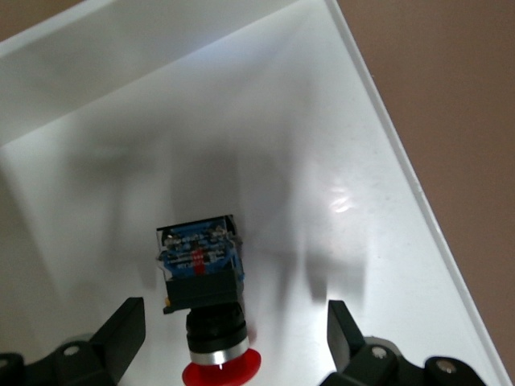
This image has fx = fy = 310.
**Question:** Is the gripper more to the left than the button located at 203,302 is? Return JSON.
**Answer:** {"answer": false}

